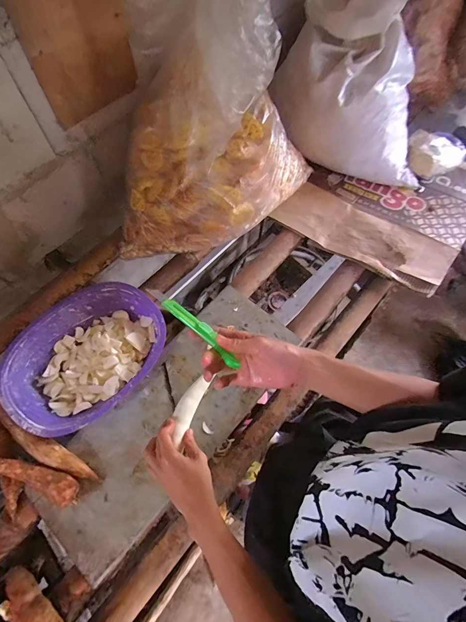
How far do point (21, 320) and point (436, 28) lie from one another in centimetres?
127.1

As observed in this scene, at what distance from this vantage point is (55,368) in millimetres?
613

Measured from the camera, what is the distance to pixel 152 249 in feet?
2.418

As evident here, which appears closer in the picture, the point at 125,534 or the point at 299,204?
the point at 125,534

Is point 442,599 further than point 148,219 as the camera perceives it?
No

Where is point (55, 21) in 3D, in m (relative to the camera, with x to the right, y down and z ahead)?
(-0.285, -0.464, 0.501)

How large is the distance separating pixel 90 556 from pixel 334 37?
3.665 ft

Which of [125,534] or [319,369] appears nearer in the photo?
[319,369]

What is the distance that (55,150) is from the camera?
634 millimetres

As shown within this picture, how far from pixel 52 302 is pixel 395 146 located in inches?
35.54

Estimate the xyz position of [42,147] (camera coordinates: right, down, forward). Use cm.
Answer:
(-37.6, -32.0, 61.2)

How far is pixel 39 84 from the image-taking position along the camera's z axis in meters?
0.544

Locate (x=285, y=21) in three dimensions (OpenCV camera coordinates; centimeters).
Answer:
(15.1, -83.6, 92.0)

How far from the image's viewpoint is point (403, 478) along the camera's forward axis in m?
0.289

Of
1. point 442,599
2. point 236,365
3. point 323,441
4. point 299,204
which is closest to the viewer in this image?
point 442,599

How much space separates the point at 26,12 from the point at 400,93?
0.765 metres

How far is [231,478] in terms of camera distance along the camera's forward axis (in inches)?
21.15

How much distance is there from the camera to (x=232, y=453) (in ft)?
1.884

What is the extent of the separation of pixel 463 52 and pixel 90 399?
1.344 metres

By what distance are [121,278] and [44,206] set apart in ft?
1.335

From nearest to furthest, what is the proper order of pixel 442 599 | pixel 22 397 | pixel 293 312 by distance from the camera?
1. pixel 442 599
2. pixel 22 397
3. pixel 293 312

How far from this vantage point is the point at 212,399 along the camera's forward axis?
59.2 cm

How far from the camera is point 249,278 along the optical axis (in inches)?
28.46
